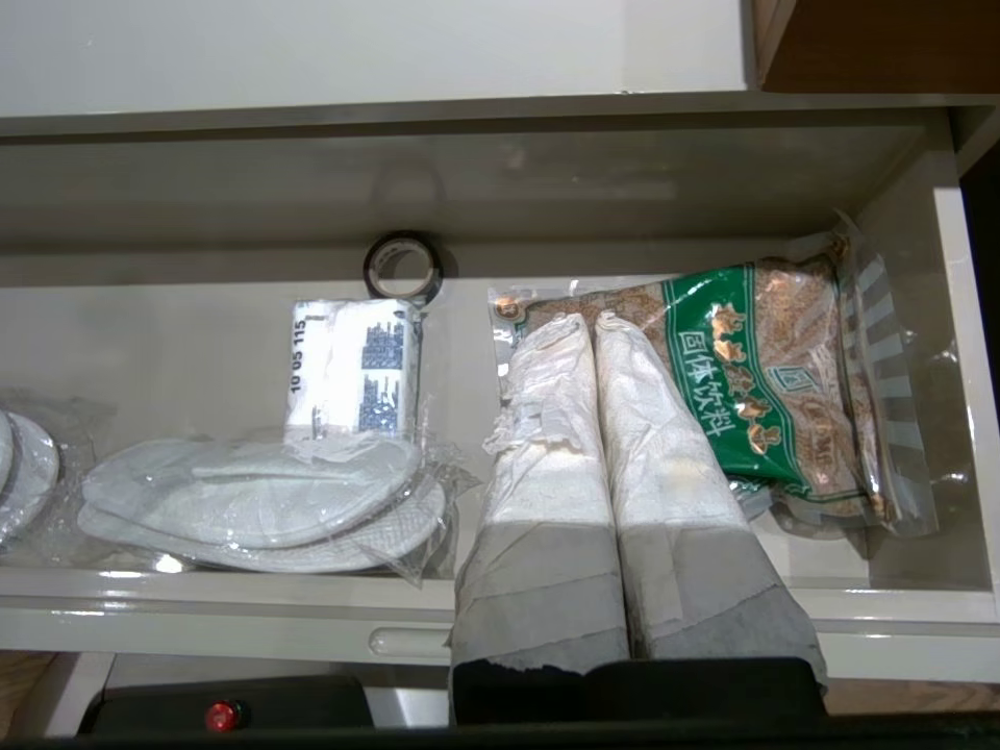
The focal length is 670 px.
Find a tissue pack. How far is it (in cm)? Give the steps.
Pixel: (353, 364)
Endpoints: (290, 365), (419, 371)
Span in the image = √((419 − 290)² + (371 − 365)²) = 129 px
Real span ≈ 9.3 cm
Distance from the camera = focal length × real span / span in the image = 670 × 9.3 / 129 = 48.3 cm
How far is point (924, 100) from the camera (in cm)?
33.6
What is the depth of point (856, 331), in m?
0.454
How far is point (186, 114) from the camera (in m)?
0.359
